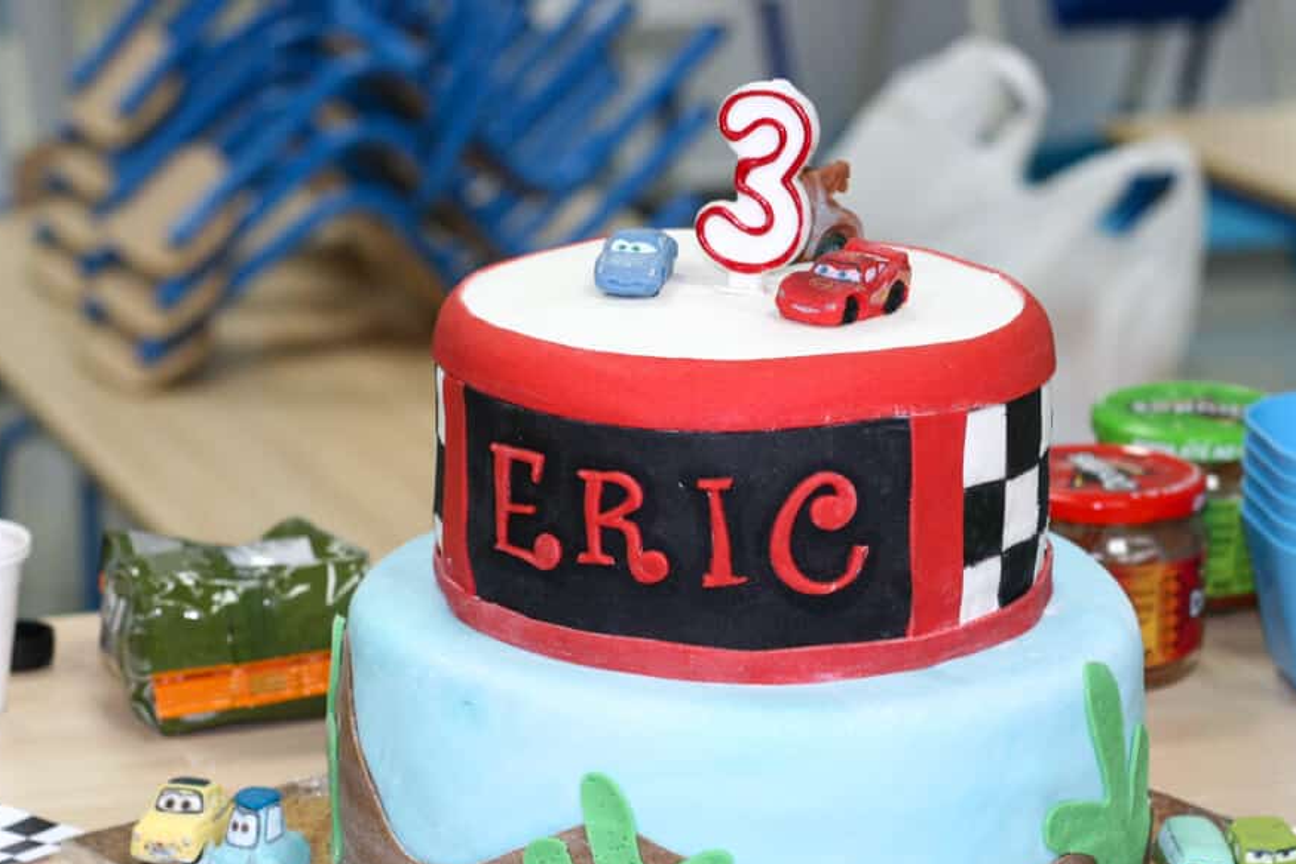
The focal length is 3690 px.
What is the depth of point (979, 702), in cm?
113.4
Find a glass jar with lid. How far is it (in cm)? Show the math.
Position in the image: (1140, 541)
Edges: (1097, 446), (1194, 662)
Size in pixels = √((1194 − 1097)² + (662 − 446)²) = 237 px
True size ≈ 8.8 cm
Depth = focal length × true size ÷ size in pixels = 3690 × 8.8 ÷ 237 = 137.0 cm
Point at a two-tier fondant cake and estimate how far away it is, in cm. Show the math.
Position in the image: (734, 646)
Edges: (342, 668), (1133, 618)
Size in pixels = √((1133 − 342)² + (668 − 618)²) = 793 px
True size ≈ 24.4 cm
Depth = focal length × true size ÷ size in pixels = 3690 × 24.4 ÷ 793 = 113.5 cm
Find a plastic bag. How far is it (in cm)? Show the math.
Position in the image: (1044, 226)
Edges: (887, 83), (1183, 348)
Size in pixels = √((1183 − 887)² + (348 − 83)²) = 397 px
True size ≈ 22.3 cm
Depth = focal length × true size ÷ size in pixels = 3690 × 22.3 ÷ 397 = 207.3 cm
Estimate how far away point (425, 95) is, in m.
2.06
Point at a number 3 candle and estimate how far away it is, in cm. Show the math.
Position in the image: (762, 178)
Edges: (748, 273), (778, 79)
Size in pixels = √((778 − 748)² + (273 − 79)²) = 196 px
True size ≈ 6.3 cm
Depth = focal length × true size ÷ size in pixels = 3690 × 6.3 ÷ 196 = 118.6 cm
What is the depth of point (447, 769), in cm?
115.5
